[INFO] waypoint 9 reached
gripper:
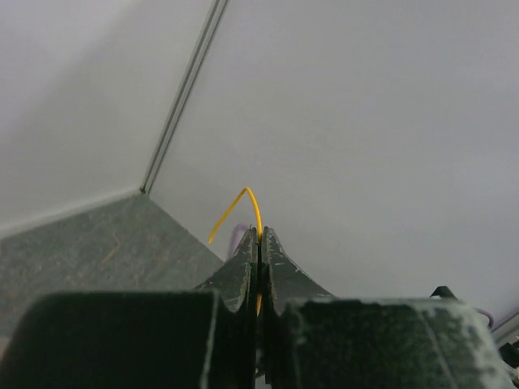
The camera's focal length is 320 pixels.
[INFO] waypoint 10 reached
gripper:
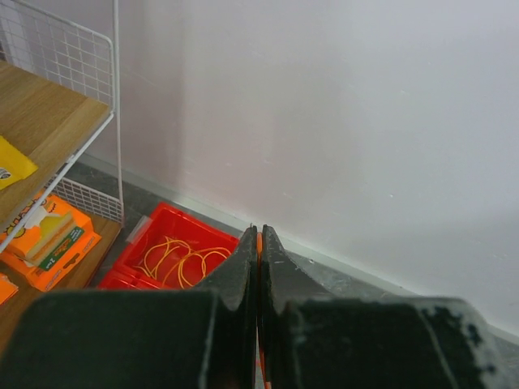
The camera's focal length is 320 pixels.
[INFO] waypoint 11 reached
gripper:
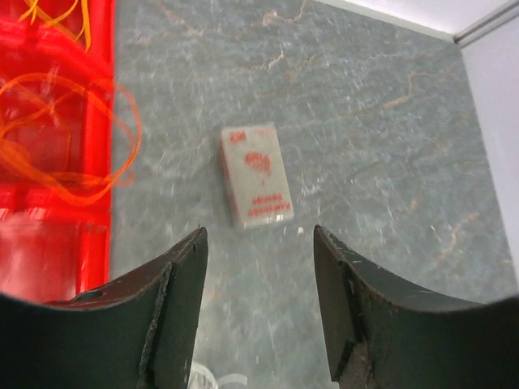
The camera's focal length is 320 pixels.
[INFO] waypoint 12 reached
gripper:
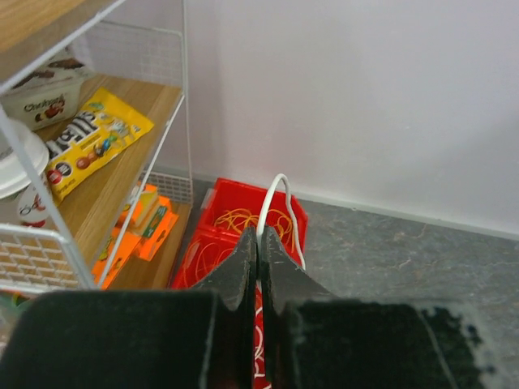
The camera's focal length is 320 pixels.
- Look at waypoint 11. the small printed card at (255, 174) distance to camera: 35.2 centimetres
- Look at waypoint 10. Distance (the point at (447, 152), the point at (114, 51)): 40.0 centimetres
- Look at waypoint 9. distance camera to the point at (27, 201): 72.9 centimetres
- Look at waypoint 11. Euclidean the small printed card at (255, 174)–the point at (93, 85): 17.5 centimetres
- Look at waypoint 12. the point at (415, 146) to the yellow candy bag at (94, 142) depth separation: 30.8 centimetres
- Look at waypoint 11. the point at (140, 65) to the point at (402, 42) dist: 48.4 centimetres
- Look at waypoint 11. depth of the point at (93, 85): 26.9 centimetres
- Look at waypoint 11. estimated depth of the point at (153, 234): 31.5 centimetres
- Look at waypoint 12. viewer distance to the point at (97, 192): 28.6 centimetres
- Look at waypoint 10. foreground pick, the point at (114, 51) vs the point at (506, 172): the point at (114, 51)
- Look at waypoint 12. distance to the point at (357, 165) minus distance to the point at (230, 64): 12.1 centimetres
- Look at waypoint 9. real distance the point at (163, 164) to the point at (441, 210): 81.4 centimetres
